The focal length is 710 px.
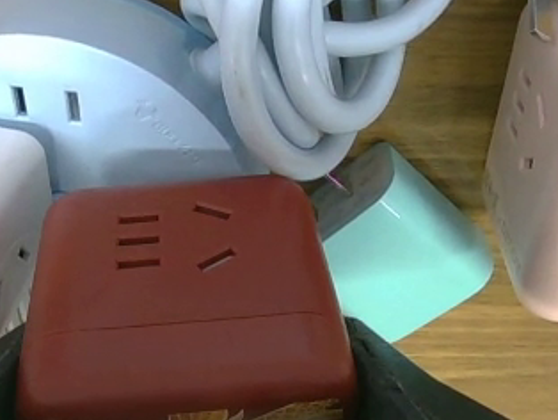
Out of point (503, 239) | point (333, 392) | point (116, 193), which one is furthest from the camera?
point (503, 239)

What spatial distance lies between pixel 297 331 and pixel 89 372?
0.112 feet

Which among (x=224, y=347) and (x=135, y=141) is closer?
(x=224, y=347)

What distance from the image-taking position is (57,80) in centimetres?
15.2

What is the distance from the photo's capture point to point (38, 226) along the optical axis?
159 mm

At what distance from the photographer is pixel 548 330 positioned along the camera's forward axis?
23.9 centimetres

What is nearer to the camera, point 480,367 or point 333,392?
point 333,392

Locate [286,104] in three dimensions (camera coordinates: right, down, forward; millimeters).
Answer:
(1, -23, 157)

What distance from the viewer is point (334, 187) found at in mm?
198

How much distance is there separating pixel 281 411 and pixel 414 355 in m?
0.15

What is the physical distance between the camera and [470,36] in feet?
0.60

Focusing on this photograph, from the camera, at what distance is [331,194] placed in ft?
0.65

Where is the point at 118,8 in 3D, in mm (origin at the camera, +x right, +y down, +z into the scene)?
(-37, -46, 160)

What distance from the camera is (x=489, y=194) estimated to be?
190mm

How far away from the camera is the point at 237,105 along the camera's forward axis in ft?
0.49

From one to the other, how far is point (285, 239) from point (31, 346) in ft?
0.16

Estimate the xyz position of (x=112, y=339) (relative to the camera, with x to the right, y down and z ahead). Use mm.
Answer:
(-27, 21, 112)

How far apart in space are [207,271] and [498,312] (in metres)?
0.14

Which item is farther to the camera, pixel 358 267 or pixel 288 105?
pixel 358 267

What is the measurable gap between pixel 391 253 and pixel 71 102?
0.09 m

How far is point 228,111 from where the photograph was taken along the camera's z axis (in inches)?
6.40

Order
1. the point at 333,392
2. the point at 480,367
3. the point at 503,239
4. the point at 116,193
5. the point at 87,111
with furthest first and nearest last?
the point at 480,367 > the point at 503,239 > the point at 87,111 > the point at 116,193 > the point at 333,392

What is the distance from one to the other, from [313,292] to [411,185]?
0.07 metres
